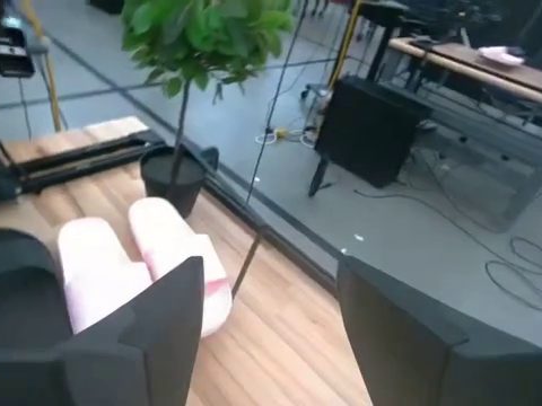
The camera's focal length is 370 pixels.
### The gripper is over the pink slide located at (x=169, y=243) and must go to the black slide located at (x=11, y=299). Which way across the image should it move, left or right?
left

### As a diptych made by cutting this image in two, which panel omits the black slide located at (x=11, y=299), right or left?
right

